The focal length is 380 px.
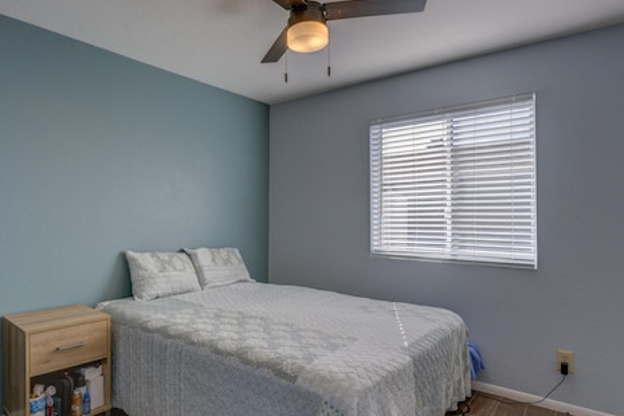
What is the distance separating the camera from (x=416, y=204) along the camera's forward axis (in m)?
3.29

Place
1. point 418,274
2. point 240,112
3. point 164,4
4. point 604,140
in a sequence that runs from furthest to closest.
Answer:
point 240,112
point 418,274
point 604,140
point 164,4

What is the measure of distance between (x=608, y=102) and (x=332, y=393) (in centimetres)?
252

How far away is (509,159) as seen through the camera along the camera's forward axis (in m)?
2.91

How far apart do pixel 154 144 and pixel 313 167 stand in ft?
4.98

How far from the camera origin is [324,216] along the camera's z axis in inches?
148

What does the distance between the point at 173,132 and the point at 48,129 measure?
0.99 m

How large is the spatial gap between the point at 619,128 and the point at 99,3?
124 inches

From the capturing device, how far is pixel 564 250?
2.72 meters

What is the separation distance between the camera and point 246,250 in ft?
12.6

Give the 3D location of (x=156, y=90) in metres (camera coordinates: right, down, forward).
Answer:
(-1.26, -0.94, 3.02)

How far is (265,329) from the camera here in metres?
2.00

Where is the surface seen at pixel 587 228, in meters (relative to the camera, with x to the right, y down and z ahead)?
(1.72, 0.14, 2.66)

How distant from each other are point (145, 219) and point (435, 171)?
91.9 inches

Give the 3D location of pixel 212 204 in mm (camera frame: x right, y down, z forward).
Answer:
(-937, -28, 3506)

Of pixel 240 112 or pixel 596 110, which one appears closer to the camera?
pixel 596 110

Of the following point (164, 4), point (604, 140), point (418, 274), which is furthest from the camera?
point (418, 274)

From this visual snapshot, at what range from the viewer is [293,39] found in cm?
186

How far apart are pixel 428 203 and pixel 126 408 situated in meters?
2.63

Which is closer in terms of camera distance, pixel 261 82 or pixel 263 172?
pixel 261 82

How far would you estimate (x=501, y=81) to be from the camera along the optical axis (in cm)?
296

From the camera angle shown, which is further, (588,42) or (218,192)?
(218,192)

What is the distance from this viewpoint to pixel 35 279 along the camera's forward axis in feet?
7.31
